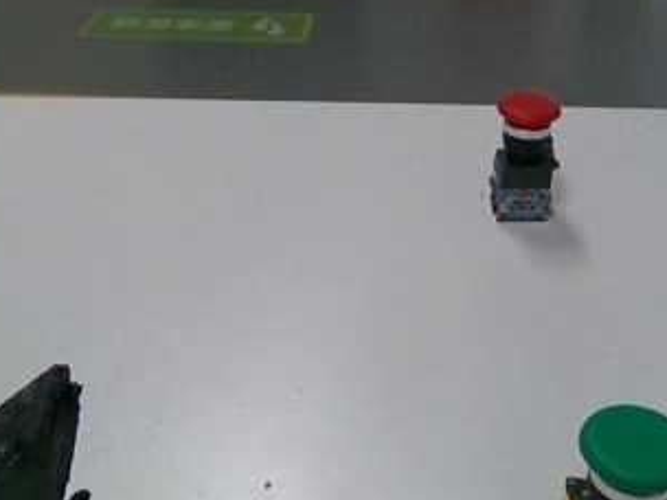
- Checking: how far is the upright red-capped switch at column 525, row 156 from my camera right now in cm?
- 52.1cm
- Estimate how far from the lens the spot at column 40, row 119 is. Report lengths in cm.
- 68.0cm
- Distance from the spot at column 477, row 481 to the upright red-capped switch at column 525, row 156 in cm?
- 21.9cm
- I'm wondering how far the spot at column 49, row 325 is from the spot at column 573, row 198. Report lengths in cm.
- 33.1cm
- quick check: the spot at column 584, row 354 or the spot at column 485, row 483 closer to cam?
- the spot at column 485, row 483
